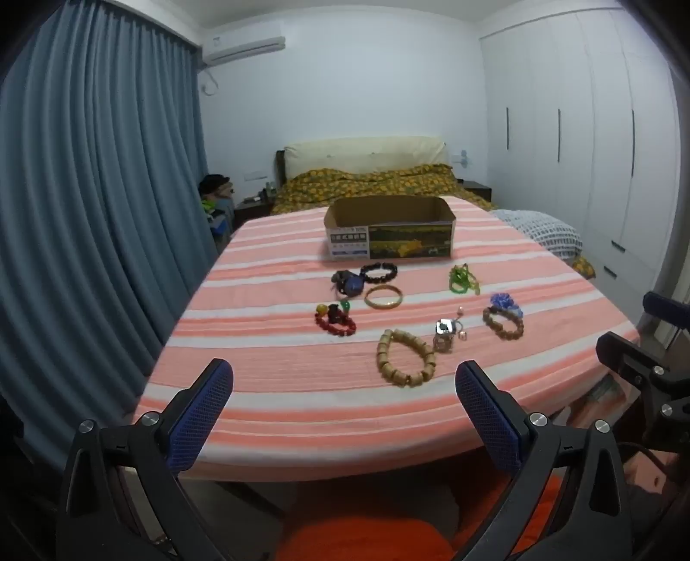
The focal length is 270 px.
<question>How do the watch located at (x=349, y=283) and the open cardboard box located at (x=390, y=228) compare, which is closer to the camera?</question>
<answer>The closer one is the watch.</answer>
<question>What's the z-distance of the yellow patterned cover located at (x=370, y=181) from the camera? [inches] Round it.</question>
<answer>Maybe 92 in.</answer>
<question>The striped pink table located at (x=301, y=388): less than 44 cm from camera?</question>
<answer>yes</answer>
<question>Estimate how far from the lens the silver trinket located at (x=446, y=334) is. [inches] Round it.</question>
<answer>It's about 14 in away.</answer>
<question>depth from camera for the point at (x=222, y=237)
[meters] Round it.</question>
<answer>The point at (x=222, y=237) sits about 2.25 m away.</answer>
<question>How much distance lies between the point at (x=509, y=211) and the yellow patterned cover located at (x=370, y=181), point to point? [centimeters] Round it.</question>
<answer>Approximately 141 cm.</answer>
